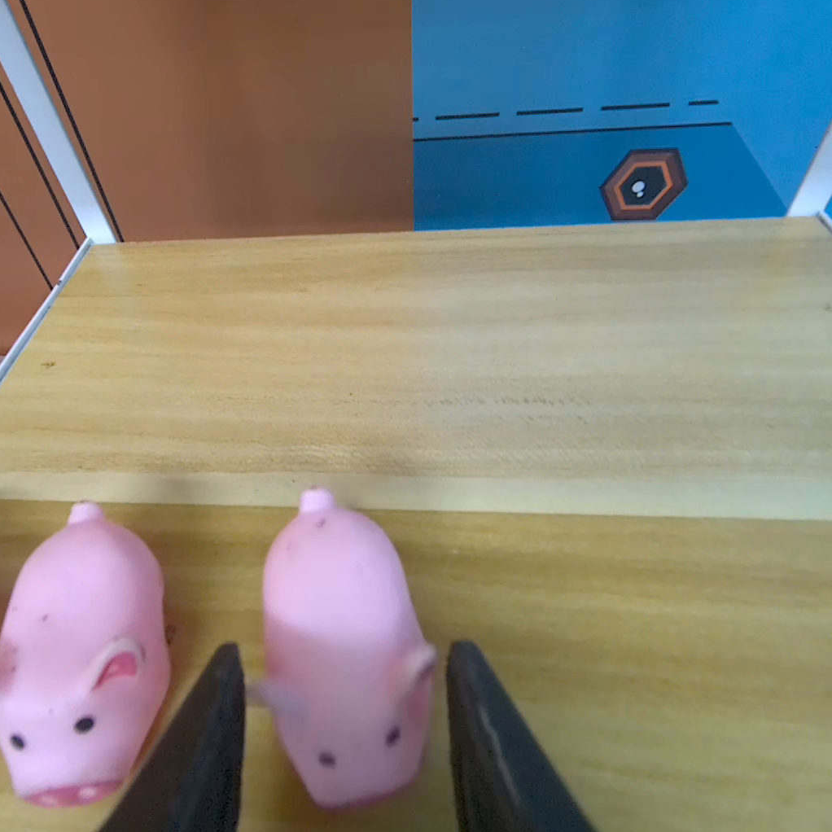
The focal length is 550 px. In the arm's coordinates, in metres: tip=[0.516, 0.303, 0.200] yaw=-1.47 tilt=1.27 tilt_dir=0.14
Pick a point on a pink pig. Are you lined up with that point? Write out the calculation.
Pink pig: at (343, 689)
Where the gripper would land if it went straight down: (337, 668)
Error right in the image ~ 0.002 m
Error up in the image ~ -0.004 m
Image right, in the arm's axes = (cos(yaw), sin(yaw)) = (cos(-1.47), sin(-1.47)) = (0.101, -0.995)
Image up, in the arm's axes = (-sin(yaw), cos(yaw)) = (0.995, 0.101)
Move = error right * image right + error up * image up = 0.002 * (0.101, -0.995) + (-0.004) * (0.995, 0.101) = (-0.004, -0.002) m
Target = tip + move = (0.516, 0.303) + (-0.004, -0.002) = (0.512, 0.301) m
Length of the move = sqrt((-0.004)**2 + (-0.002)**2) = 0.004 m
Lined up (within 0.02 m)? 0.004 < 0.02, so yes
